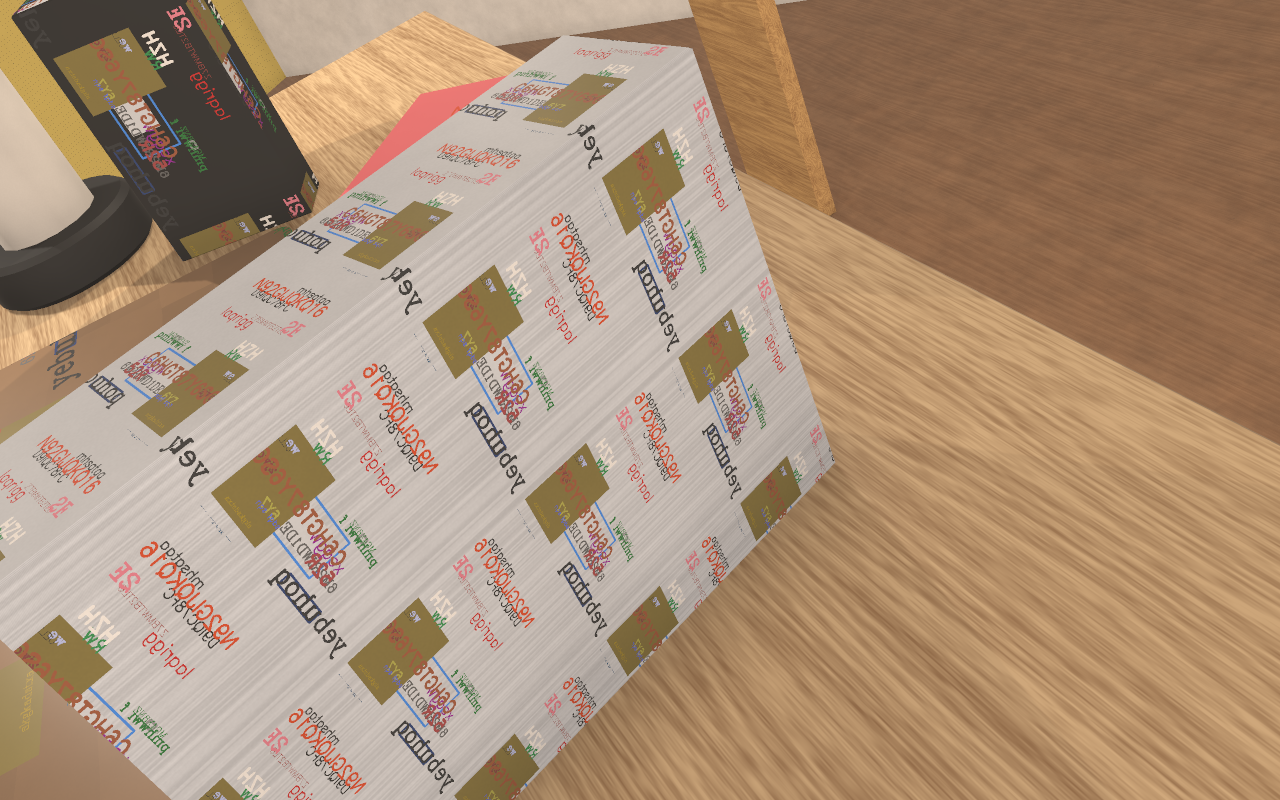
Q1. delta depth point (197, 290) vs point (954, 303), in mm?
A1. 258 millimeters

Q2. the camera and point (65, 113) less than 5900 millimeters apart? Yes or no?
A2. Yes

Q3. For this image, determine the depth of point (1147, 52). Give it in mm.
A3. 2215 millimeters

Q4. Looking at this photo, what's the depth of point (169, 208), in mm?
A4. 751 millimeters

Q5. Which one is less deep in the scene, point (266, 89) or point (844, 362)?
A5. Point (844, 362)

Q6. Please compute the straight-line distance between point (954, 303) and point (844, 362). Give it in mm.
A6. 50 millimeters

